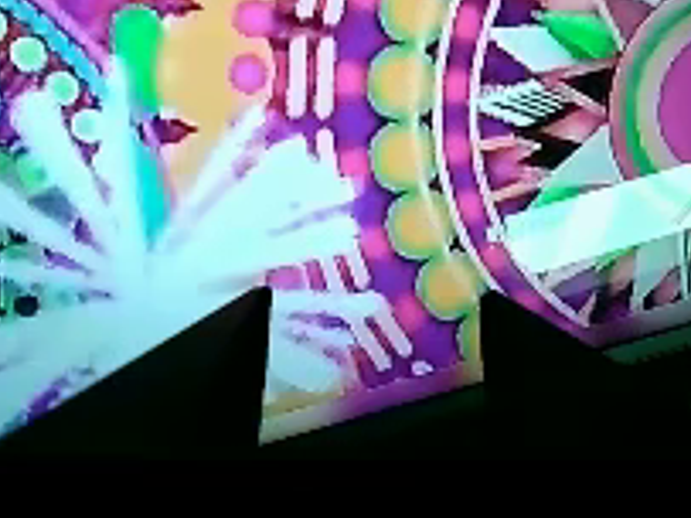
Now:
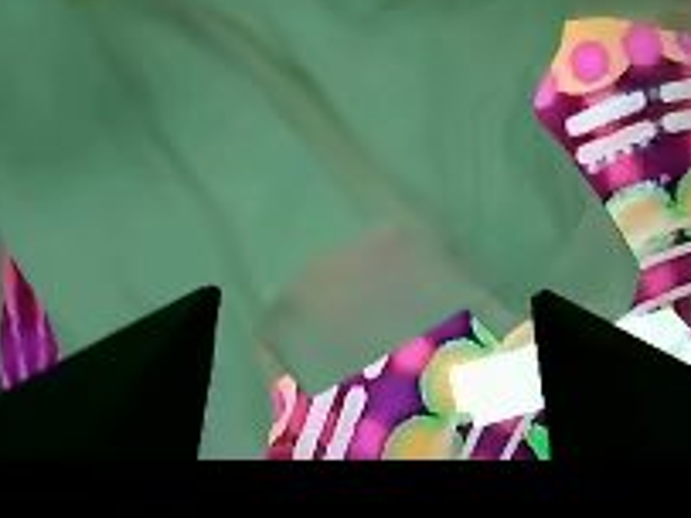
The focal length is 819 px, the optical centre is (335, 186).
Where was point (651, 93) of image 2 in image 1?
out of view
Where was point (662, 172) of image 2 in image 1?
out of view
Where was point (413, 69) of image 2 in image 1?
out of view
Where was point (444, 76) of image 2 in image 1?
out of view
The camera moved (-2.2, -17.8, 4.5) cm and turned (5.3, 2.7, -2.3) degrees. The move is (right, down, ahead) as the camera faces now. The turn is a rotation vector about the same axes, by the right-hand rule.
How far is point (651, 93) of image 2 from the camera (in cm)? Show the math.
In image 1: out of view, so can't triangulate
Depth by eye ≈ 33.3 cm
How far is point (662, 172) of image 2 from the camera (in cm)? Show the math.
In image 1: out of view, so can't triangulate
Depth by eye ≈ 33.6 cm
